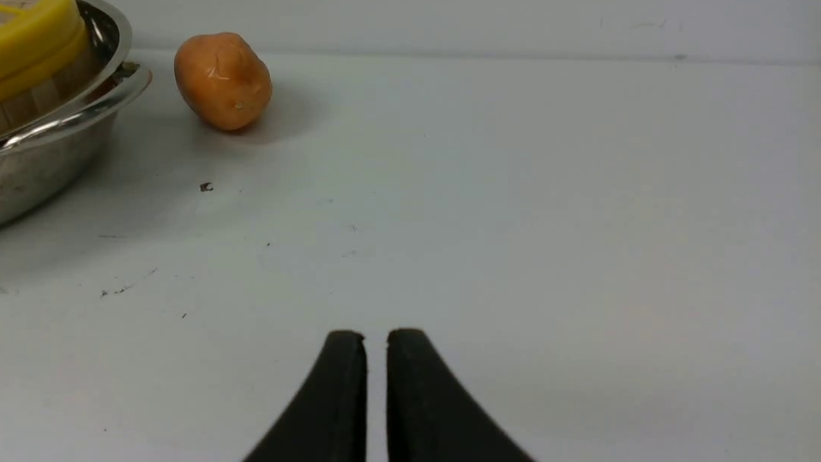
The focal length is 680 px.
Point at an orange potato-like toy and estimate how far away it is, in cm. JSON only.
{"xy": [224, 84], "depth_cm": 44.2}
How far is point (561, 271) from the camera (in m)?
0.356
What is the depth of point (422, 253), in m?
0.370
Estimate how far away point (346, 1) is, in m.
0.557
